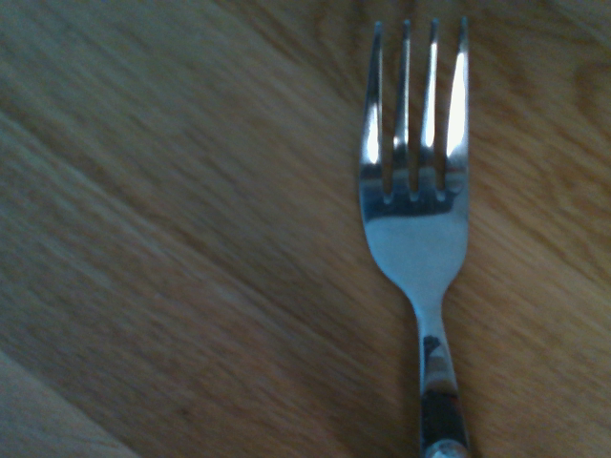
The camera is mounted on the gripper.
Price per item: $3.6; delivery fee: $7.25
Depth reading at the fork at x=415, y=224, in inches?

Around 5.8 inches.

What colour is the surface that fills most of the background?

Brown

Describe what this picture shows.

A shiny metal fork lies on a wooden surface with its tines pointing towards the top of the picture.

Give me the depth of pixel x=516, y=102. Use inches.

Around 5.9 inches.

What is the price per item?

$3.6

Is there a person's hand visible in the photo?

No

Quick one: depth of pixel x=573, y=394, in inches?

Around 5.7 inches.

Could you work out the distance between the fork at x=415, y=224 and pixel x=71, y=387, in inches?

Around 3.8 inches.

